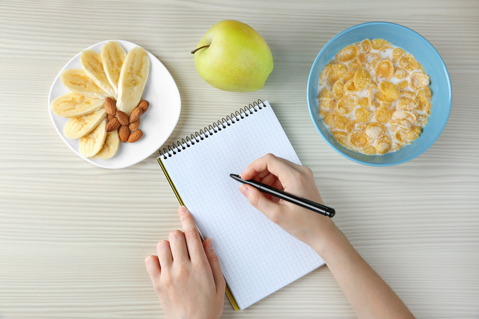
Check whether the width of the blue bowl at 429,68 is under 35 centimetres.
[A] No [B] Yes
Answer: B
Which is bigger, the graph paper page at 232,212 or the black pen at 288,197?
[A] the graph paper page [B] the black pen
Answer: A
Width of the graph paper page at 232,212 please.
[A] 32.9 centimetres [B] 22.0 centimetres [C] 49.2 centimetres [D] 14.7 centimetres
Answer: D
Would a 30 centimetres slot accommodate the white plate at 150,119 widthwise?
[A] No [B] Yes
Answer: B
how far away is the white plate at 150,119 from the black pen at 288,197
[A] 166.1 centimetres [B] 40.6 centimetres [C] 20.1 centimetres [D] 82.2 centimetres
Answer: C
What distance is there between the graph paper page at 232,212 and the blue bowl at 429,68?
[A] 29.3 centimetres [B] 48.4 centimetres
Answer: A
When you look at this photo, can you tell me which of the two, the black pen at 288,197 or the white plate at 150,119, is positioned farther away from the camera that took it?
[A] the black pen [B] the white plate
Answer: B
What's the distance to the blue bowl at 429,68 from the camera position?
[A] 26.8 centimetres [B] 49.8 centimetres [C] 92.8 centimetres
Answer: B
